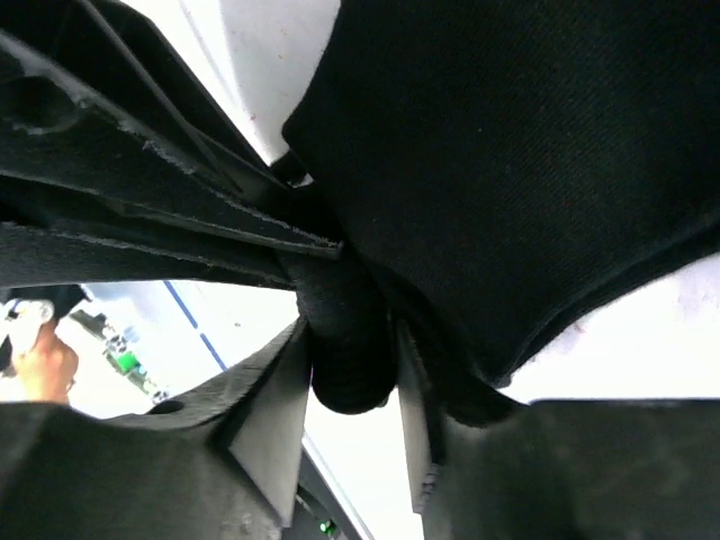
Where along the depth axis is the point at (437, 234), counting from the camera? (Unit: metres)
Depth: 0.110 m.
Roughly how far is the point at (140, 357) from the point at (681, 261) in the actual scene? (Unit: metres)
About 0.772 m apart.
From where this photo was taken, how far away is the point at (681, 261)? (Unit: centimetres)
It's roughly 8.0 cm from the lens.
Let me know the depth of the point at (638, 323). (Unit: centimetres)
9.6 cm or so.
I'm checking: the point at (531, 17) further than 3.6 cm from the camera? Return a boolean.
True
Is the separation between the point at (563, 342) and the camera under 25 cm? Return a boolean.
True
